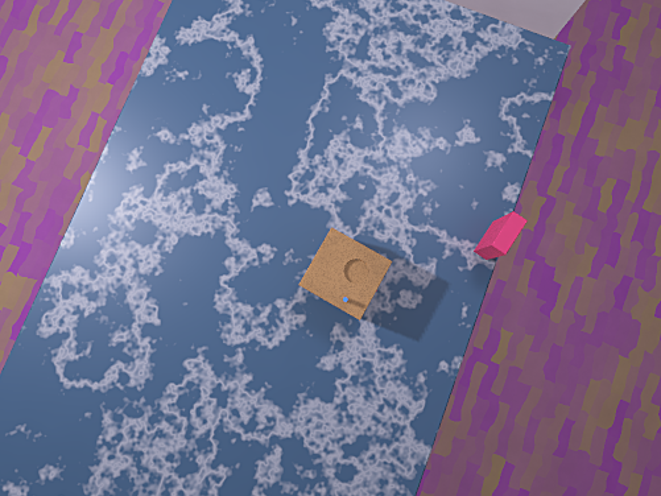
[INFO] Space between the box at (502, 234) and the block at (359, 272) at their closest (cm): 11.3 centimeters
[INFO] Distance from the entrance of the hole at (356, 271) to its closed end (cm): 0.5 centimeters
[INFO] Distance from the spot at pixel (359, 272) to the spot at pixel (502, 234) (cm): 16.9 centimeters
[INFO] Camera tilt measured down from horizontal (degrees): 85 degrees
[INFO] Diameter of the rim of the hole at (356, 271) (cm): 2.8 centimeters
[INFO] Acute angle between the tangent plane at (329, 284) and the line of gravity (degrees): 90 degrees
